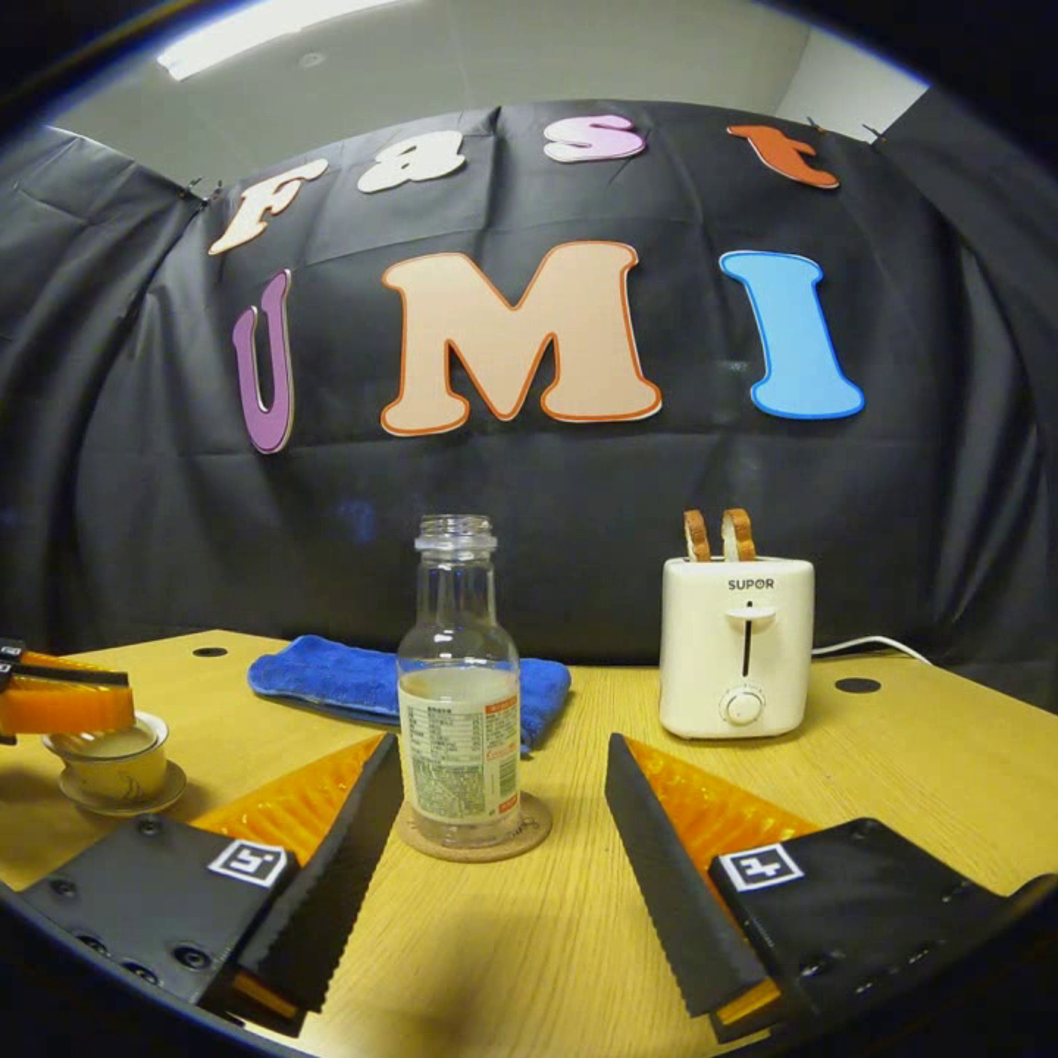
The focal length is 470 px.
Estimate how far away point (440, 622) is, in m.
0.218
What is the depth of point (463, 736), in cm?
20.4
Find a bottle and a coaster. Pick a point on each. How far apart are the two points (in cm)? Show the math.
Bottle: pixel (460, 707), depth ≈ 20.4 cm
Coaster: pixel (475, 838), depth ≈ 21.0 cm
Offset in the image plane ≈ 9.8 cm
Depth offset = 21.0 − 20.4 = 0.6 cm
Total distance = √(offset in the image plane² + depth offset²) = √(9.8² + 0.6²) = 9.8 cm
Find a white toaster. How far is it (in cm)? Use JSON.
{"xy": [739, 648], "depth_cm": 32.7}
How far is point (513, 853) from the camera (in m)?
0.209
